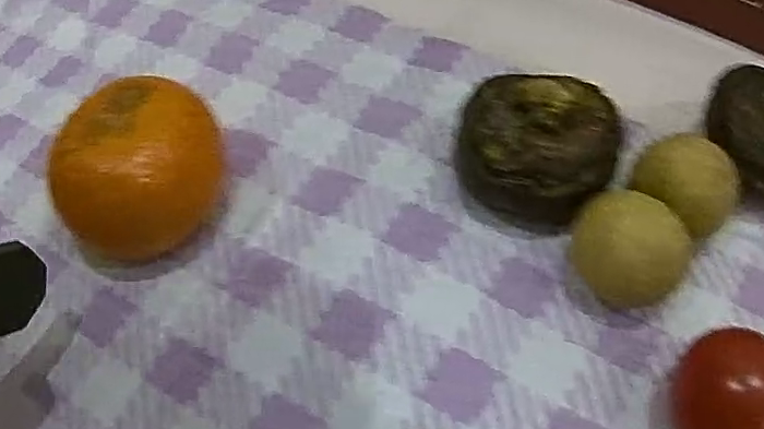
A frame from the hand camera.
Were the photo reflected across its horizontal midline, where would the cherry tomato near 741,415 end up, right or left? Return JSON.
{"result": "right"}
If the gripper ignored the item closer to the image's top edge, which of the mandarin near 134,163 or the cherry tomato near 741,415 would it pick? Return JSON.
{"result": "the cherry tomato"}
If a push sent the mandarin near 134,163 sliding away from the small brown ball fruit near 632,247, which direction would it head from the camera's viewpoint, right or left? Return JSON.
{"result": "left"}
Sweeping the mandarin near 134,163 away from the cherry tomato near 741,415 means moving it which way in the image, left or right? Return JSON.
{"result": "left"}
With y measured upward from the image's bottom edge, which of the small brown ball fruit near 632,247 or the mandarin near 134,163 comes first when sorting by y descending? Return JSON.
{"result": "the mandarin"}
